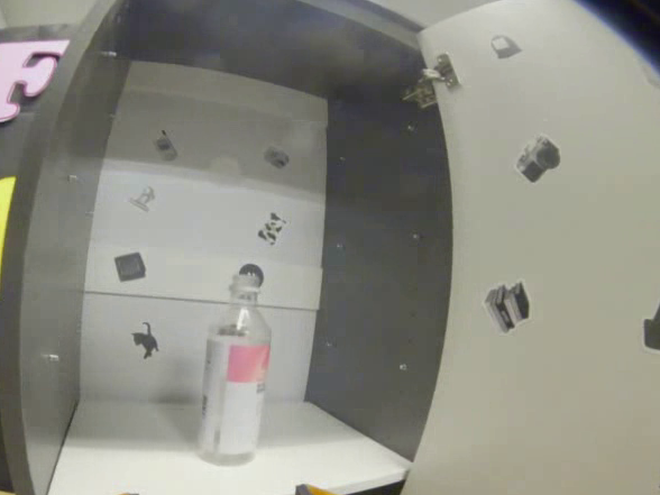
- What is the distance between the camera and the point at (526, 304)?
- It's roughly 27.8 cm from the lens.
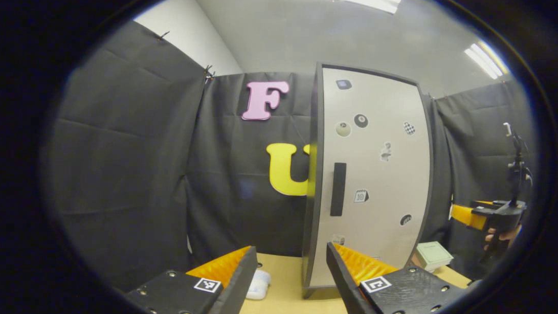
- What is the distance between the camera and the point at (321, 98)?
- It's roughly 45.5 cm from the lens.
